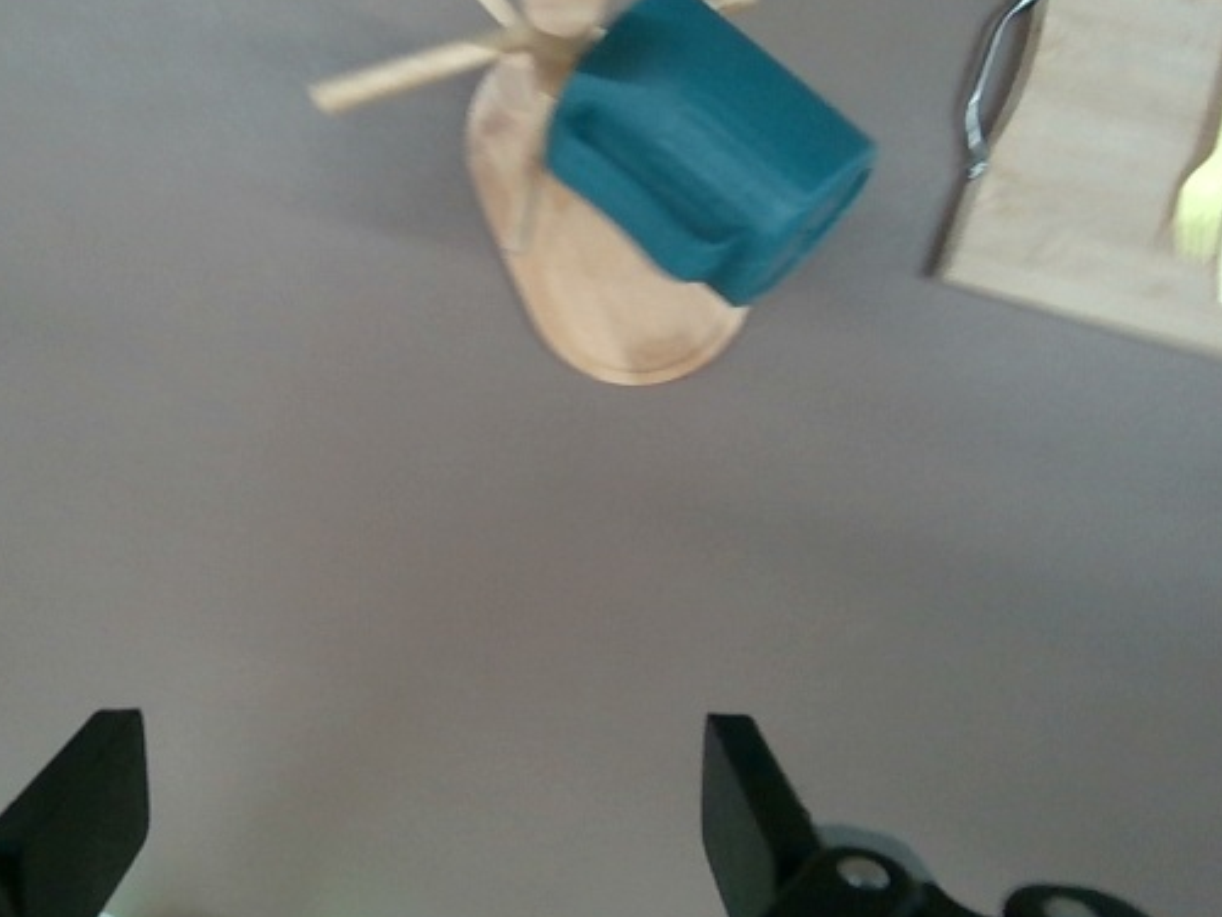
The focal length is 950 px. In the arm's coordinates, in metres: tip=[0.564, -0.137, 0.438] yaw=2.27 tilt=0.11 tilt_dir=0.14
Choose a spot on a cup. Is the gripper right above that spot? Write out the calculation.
Cup: at (708, 135)
Where the gripper would land: (508, 383)
Error right in the image ≈ 0.079 m
Error up in the image ≈ 0.123 m
Image right, in the arm's axes = (cos(yaw), sin(yaw)) = (cos(2.27), sin(2.27)) = (-0.644, 0.765)
Image up, in the arm's axes = (-sin(yaw), cos(yaw)) = (-0.765, -0.644)
Move = error right · image right + error up · image up = 0.079 · (-0.644, 0.765) + 0.123 · (-0.765, -0.644) = (-0.145, -0.019) m
Goal = tip + move = (0.564, -0.137) + (-0.145, -0.019) = (0.419, -0.156) m
Length of the move = √((-0.145)² + (-0.019)²) = 0.146 m
Lined up (within 0.02 m)? 0.146 ≥ 0.02, so no
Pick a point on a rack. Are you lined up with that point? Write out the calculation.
Rack: at (611, 306)
Where the gripper would land: (508, 383)
Error right in the image ≈ 0.064 m
Error up in the image ≈ 0.048 m
Image right, in the arm's axes = (cos(yaw), sin(yaw)) = (cos(2.27), sin(2.27)) = (-0.644, 0.765)
Image up, in the arm's axes = (-sin(yaw), cos(yaw)) = (-0.765, -0.644)
Move = error right · image right + error up · image up = 0.064 · (-0.644, 0.765) + 0.048 · (-0.765, -0.644) = (-0.078, 0.018) m
Goal = tip + move = (0.564, -0.137) + (-0.078, 0.018) = (0.486, -0.119) m
Length of the move = √((-0.078)² + 0.018²) = 0.080 m
Lined up (within 0.02 m)? 0.080 ≥ 0.02, so no
